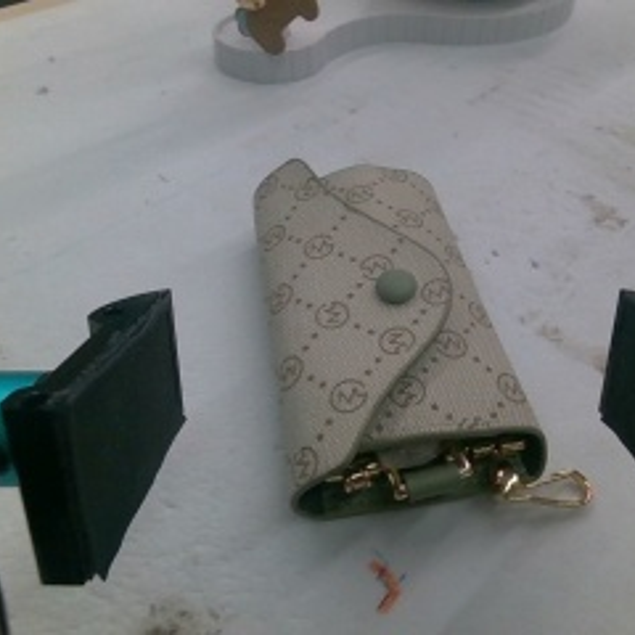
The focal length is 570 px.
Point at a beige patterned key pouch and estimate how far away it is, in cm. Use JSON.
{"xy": [408, 422], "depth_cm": 12.7}
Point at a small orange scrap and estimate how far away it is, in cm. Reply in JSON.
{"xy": [384, 575], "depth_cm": 12.8}
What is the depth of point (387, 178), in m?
0.188
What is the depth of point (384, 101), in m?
0.276
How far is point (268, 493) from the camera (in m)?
0.141
